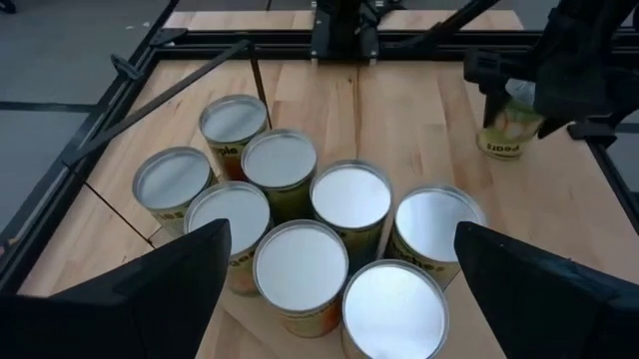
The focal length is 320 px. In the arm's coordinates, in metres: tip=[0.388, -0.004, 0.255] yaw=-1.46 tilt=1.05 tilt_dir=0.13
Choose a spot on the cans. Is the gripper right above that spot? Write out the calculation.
Cans: at (301, 263)
Where the gripper would land: (347, 332)
Gap right in the image: about -0.029 m
Gap up in the image: about 0.045 m
Image right, in the arm's axes = (cos(yaw), sin(yaw)) = (cos(-1.46), sin(-1.46)) = (0.111, -0.994)
Image up, in the arm's axes = (-sin(yaw), cos(yaw)) = (0.994, 0.111)
Move = gap right * image right + gap up * image up = -0.029 * (0.111, -0.994) + 0.045 * (0.994, 0.111) = (0.042, 0.034) m
New position = tip + move = (0.388, -0.004) + (0.042, 0.034) = (0.430, 0.030) m
Distance to move = sqrt(0.042^2 + 0.034^2) = 0.054 m
Lined up (within 0.02 m)? 0.054 >= 0.02, so no
